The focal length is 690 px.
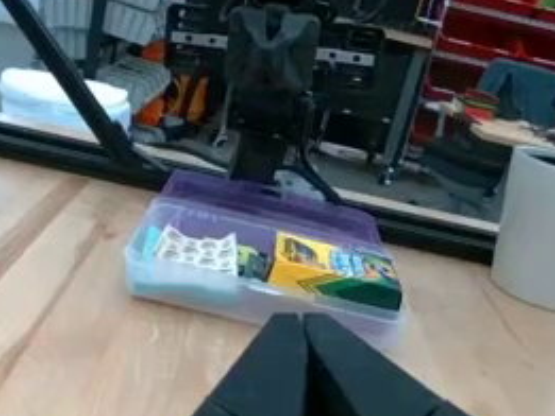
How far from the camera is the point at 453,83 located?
4255 millimetres

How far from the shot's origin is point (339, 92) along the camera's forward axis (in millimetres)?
607

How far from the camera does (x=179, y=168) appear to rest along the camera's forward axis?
75.6 cm

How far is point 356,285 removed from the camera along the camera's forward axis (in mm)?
506

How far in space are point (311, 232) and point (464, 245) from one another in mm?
246

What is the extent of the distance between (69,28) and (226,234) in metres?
2.367

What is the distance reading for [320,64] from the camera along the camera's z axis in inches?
23.61

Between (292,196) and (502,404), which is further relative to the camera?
(292,196)

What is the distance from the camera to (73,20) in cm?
267.1

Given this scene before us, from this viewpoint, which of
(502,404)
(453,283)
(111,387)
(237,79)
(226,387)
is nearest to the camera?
(226,387)

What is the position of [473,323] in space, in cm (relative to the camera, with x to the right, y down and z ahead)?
(17.0, 10.2, 61.3)

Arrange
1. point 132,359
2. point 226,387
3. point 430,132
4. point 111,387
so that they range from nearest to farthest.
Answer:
point 226,387
point 111,387
point 132,359
point 430,132

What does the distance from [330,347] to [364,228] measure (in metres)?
0.585

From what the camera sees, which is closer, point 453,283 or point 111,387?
point 111,387

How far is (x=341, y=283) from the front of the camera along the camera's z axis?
1.658 feet

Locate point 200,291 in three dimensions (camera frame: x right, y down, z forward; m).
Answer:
(-0.056, 0.061, 0.496)

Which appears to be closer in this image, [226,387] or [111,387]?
[226,387]

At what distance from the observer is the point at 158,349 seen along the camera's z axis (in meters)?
0.445

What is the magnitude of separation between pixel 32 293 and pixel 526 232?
46.4 cm

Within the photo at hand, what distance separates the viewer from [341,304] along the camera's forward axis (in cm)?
49.9

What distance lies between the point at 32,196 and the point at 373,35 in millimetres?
347

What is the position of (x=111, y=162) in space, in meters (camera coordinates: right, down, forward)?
(-0.182, -0.050, 0.745)

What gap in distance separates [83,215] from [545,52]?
4.125 meters
